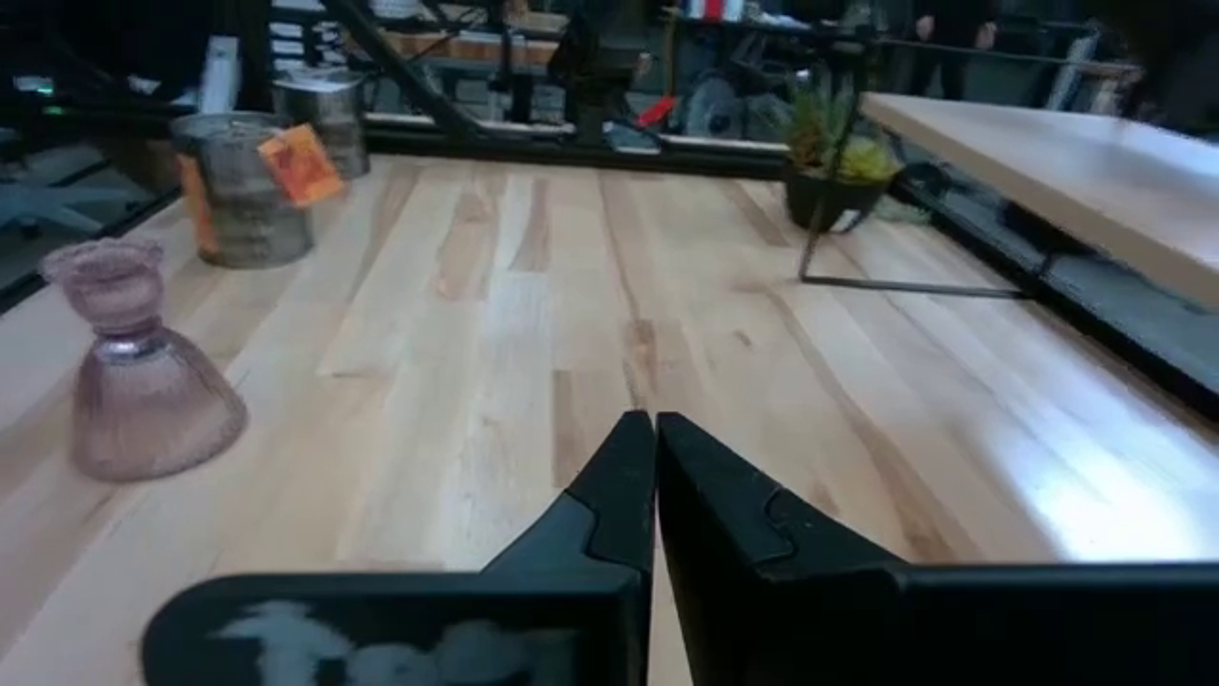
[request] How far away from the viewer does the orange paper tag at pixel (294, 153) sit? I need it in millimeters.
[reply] roughly 414 mm
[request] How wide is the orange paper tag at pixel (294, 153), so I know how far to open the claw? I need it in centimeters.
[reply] roughly 3.5 cm
